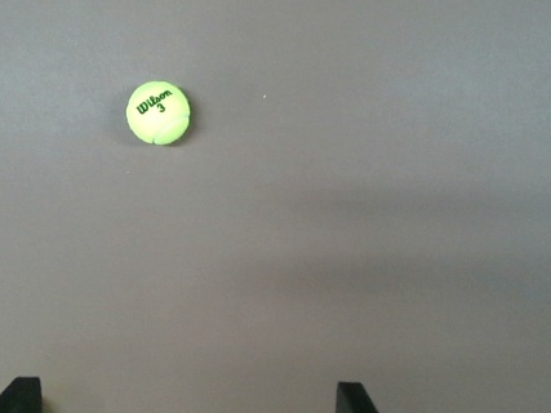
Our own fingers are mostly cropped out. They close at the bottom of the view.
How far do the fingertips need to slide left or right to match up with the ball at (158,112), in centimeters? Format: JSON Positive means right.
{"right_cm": -5.6}
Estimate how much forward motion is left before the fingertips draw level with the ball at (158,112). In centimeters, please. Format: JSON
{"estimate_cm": 37.5}
